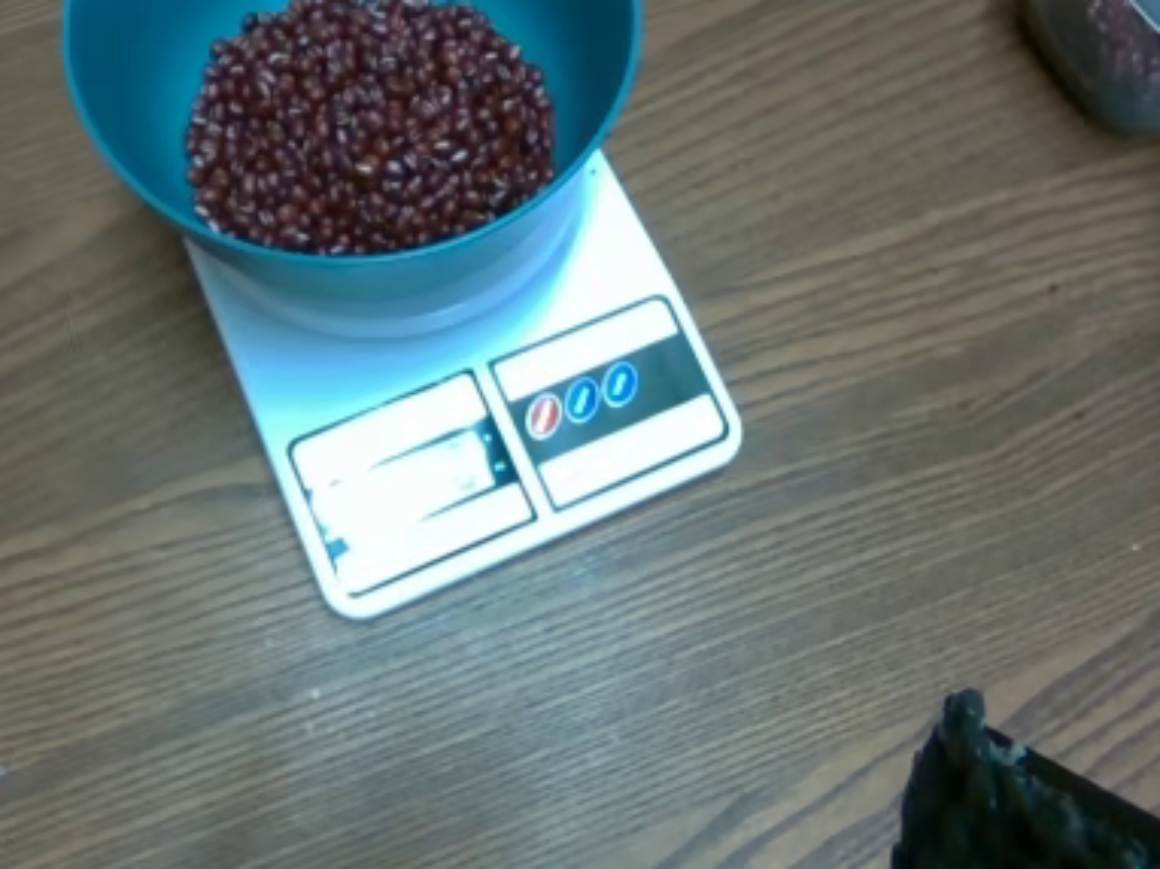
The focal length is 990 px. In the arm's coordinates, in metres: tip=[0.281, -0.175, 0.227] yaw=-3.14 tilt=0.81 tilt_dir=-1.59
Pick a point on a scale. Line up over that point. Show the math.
Scale: at (514, 445)
Where the gripper would land: (428, 777)
Error right in the image ≈ 0.026 m
Error up in the image ≈ 0.105 m
Image right, in the arm's axes = (cos(yaw), sin(yaw)) = (cos(-3.14), sin(-3.14)) = (-1.000, -0.002)
Image up, in the arm's axes = (-sin(yaw), cos(yaw)) = (0.002, -1.000)
Move = error right × image right + error up × image up = 0.026 × (-1.000, -0.002) + 0.105 × (0.002, -1.000) = (-0.026, -0.105) m
Target = tip + move = (0.281, -0.175) + (-0.026, -0.105) = (0.255, -0.280) m
Length of the move = √((-0.026)² + (-0.105)²) = 0.108 m
Already lined up (within 0.02 m)? 0.108 ≥ 0.02, so no
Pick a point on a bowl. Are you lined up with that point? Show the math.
Bowl: at (126, 25)
Where the gripper would land: (428, 777)
Error right in the image ≈ -0.099 m
Error up in the image ≈ 0.216 m
Image right, in the arm's axes = (cos(yaw), sin(yaw)) = (cos(-3.14), sin(-3.14)) = (-1.000, -0.002)
Image up, in the arm's axes = (-sin(yaw), cos(yaw)) = (0.002, -1.000)
Move = error right × image right + error up × image up = -0.099 × (-1.000, -0.002) + 0.216 × (0.002, -1.000) = (0.099, -0.216) m
Target = tip + move = (0.281, -0.175) + (0.099, -0.216) = (0.380, -0.391) m
Length of the move = √(0.099² + (-0.216)²) = 0.238 m
Lined up (within 0.02 m)? 0.238 ≥ 0.02, so no
